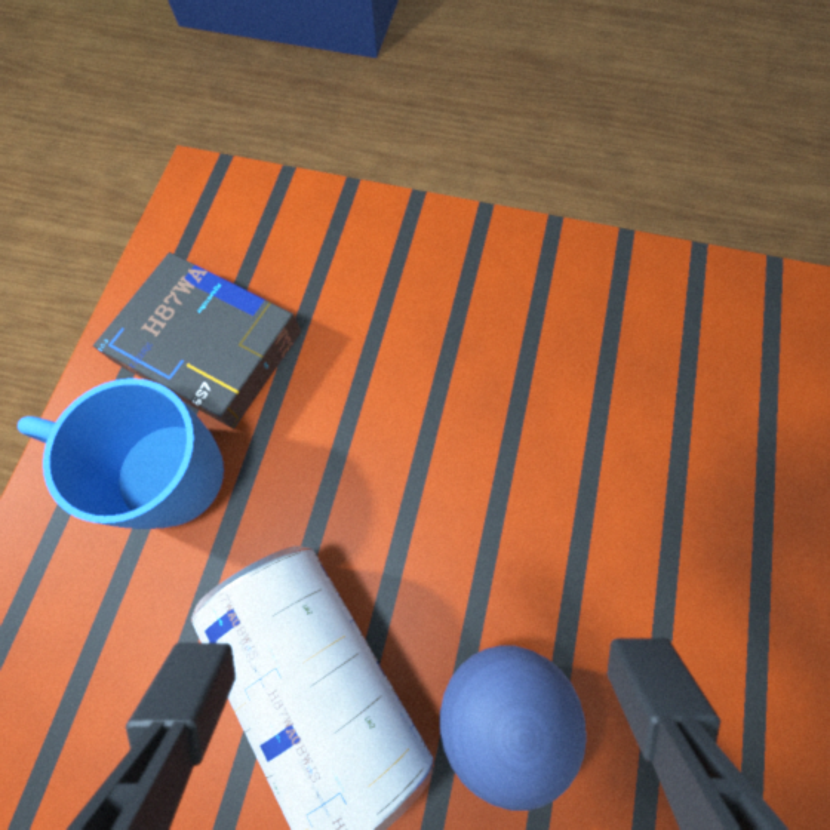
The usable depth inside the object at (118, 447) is 56 millimeters.
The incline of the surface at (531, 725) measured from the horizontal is 10°.
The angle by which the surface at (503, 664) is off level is 56°.
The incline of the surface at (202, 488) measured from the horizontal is 84°.
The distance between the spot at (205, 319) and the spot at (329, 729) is 241 millimeters.
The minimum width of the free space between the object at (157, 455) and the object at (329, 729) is 50 millimeters.
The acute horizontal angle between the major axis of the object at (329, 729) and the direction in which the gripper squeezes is 57°.
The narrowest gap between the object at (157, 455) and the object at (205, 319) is 7 millimeters.
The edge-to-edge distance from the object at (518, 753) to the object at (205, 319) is 189 millimeters.
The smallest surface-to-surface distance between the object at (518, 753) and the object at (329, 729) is 7 millimeters.
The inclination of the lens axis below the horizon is 71°.
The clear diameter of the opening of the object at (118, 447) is 69 millimeters.
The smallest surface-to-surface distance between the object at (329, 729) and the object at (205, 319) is 92 millimeters.
